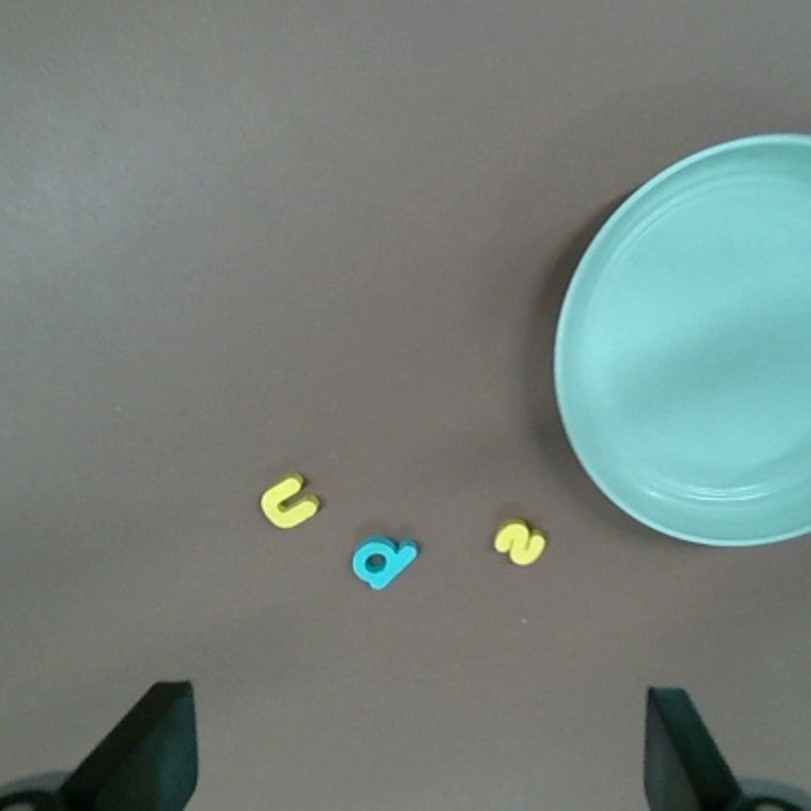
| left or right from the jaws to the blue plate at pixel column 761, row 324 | Right. |
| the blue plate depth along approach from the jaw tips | 9.2 inches. |
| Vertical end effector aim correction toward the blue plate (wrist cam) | Up. |
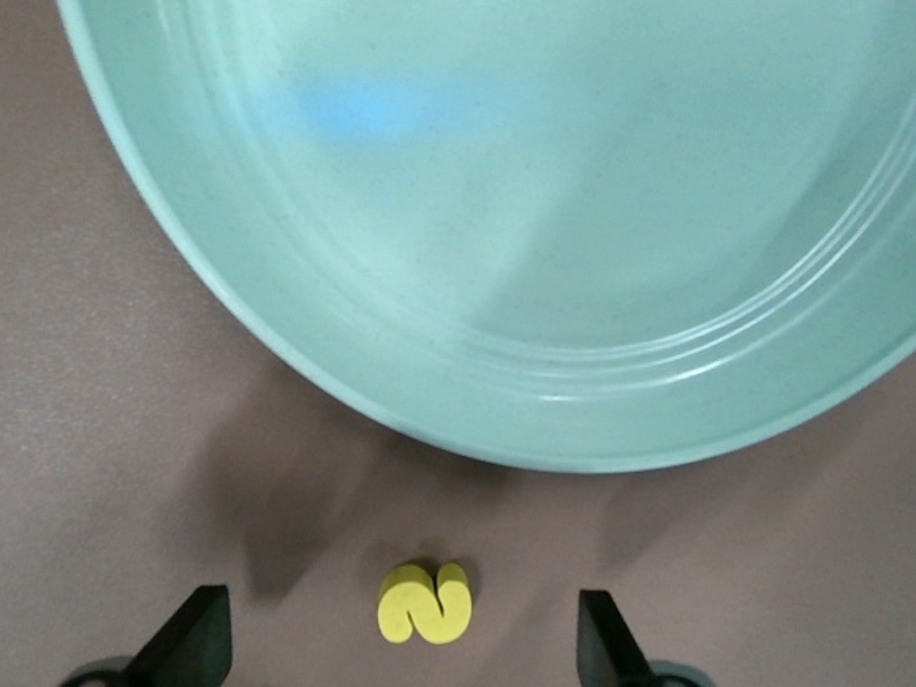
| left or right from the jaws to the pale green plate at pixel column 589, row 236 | Right. |
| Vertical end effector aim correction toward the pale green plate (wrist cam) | Up. |
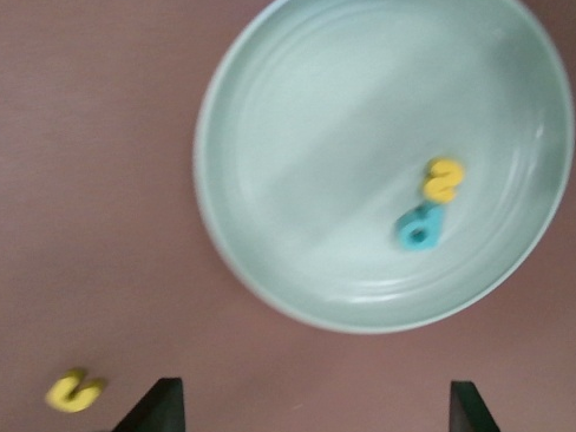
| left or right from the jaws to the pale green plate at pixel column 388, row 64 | Right. |
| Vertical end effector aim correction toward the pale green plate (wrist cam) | Up. |
